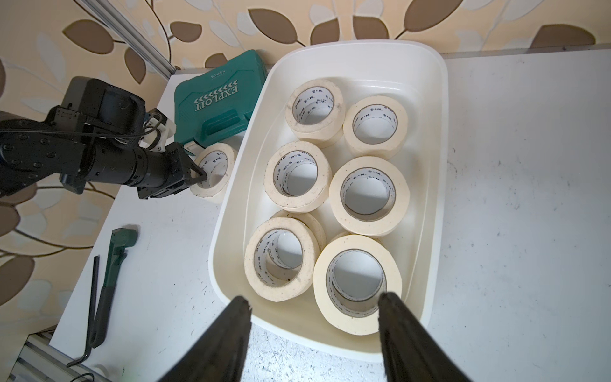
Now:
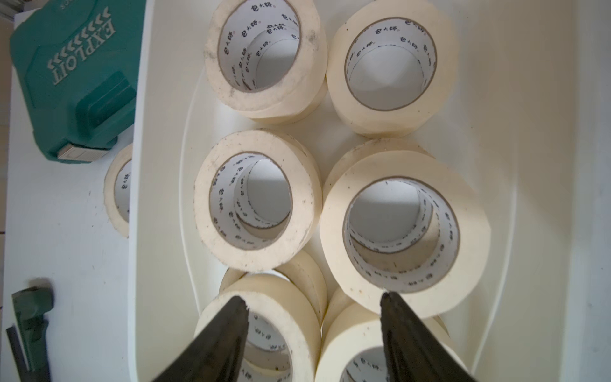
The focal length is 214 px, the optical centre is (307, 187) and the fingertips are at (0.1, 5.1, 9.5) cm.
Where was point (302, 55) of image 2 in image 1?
[332, 112]
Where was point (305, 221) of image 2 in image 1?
[322, 184]
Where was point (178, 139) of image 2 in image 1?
[260, 143]
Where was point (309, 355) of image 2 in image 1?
[313, 254]
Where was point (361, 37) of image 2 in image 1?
[363, 110]
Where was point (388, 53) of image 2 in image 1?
[377, 121]
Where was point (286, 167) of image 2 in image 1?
[317, 159]
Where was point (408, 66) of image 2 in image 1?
[386, 128]
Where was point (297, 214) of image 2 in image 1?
[318, 181]
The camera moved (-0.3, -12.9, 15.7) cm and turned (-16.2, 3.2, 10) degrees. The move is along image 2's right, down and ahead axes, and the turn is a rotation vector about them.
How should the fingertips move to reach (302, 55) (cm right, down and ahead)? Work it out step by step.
In image 1: (332, 112)
Lens distortion: small, but non-square pixels can throw off triangulation
Depth ≈ 18.1 cm
Right of the camera ≈ -0.5 cm
Down from the camera ≈ -10.4 cm
Offset = (right, down, depth) - fingertips = (-0.5, -10.4, 18.1) - (0.1, 5.1, 9.5) = (-0.6, -15.5, 8.6) cm
Is that point where the fingertips would close? no
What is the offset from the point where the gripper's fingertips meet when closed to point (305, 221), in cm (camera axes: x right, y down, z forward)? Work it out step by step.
In image 1: (322, 184)
Lens distortion: small
Corrected for the turn = (322, 184) rotated by (16.2, -3.2, -10) degrees = (304, 120)
Parallax in y = 120 - 221 = -101 px
Pixels from centre = 120 - 187 = -67 px
Depth = (focal length * move down - pixels from centre * move ahead) / parallax = (214 * (-12.9) - (-67) * 15.7) / (-101) = (-2760.6 - (-1051.9)) / (-101) = -1708.7 / (-101) = 16.9 cm
Right of the camera ≈ -0.2 cm
Down from the camera ≈ 2.5 cm
Offset = (right, down, depth) - fingertips = (-0.2, 2.5, 16.9) - (0.1, 5.1, 9.5) = (-0.3, -2.6, 7.4) cm
Is that point where the fingertips would close? no
